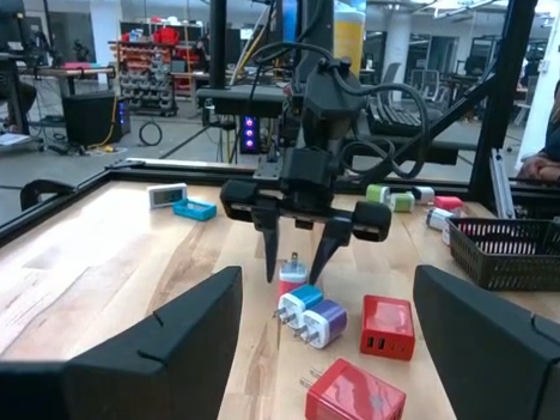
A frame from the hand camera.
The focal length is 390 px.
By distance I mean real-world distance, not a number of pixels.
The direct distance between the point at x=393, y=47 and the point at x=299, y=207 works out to 3.55 metres.
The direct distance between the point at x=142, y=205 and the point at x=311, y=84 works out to 0.37 metres.
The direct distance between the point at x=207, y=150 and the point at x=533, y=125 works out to 2.52 metres.
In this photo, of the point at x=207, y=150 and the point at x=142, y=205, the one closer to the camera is the point at x=142, y=205.
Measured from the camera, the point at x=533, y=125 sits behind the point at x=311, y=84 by 2.23 metres.
